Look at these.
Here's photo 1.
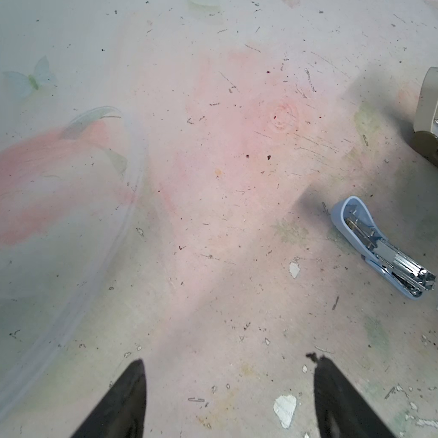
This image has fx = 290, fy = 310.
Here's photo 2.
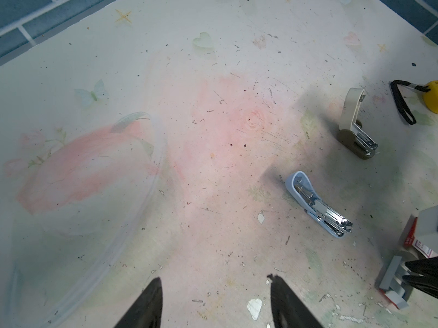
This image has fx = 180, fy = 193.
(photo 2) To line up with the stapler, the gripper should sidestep right.
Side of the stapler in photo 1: right.
